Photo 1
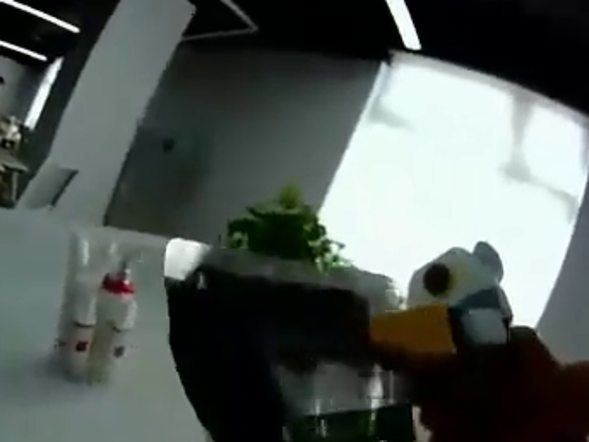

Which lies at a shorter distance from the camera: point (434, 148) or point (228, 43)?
point (434, 148)
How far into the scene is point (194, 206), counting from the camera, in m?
3.17
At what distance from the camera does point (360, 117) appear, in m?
2.78
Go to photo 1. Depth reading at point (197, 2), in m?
3.02
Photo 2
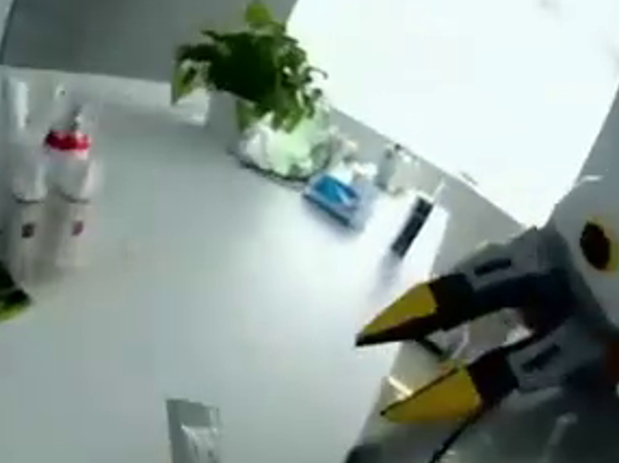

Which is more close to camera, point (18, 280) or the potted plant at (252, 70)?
point (18, 280)
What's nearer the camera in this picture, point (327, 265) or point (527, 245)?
point (527, 245)
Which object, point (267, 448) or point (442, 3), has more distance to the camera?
point (442, 3)
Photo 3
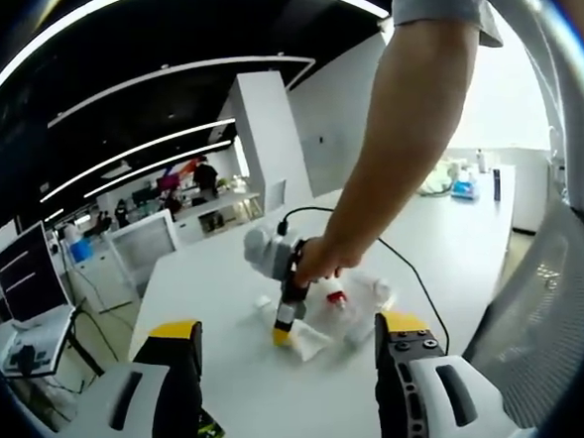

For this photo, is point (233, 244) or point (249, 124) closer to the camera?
point (233, 244)
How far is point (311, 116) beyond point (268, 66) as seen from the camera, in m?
0.78
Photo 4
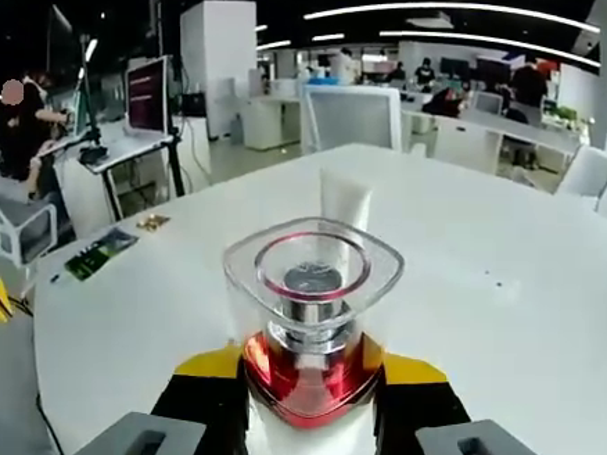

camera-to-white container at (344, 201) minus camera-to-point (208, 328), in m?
-0.09
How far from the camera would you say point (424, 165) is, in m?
0.88
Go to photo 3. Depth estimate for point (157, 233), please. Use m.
1.04
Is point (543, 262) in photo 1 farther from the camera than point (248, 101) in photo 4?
nope
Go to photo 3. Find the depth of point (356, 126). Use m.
2.84
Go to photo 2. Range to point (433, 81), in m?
2.36
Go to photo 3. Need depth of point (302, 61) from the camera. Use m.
2.80
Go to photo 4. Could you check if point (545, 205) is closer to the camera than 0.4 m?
nope
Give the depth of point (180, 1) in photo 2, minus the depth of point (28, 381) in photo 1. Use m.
2.27
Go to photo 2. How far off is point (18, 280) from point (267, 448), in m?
0.26
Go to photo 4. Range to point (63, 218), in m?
1.40
